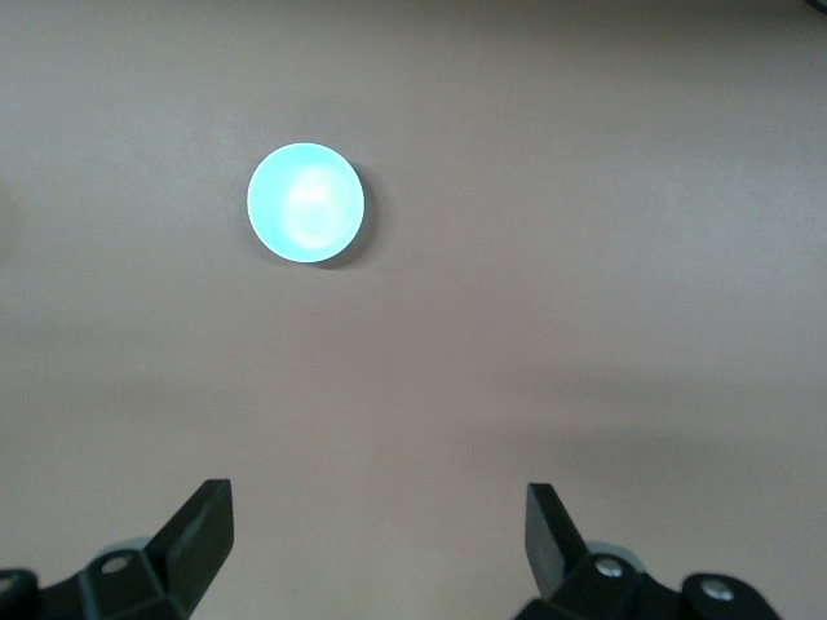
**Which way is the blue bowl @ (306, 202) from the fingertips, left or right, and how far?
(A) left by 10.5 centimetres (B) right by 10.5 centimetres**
A

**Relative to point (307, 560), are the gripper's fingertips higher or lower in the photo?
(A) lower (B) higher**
B

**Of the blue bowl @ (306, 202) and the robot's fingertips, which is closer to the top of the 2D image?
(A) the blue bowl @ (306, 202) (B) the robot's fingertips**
A

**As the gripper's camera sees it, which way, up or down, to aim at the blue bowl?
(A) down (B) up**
B

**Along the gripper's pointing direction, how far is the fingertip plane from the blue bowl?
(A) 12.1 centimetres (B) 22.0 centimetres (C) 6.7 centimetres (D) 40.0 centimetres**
D

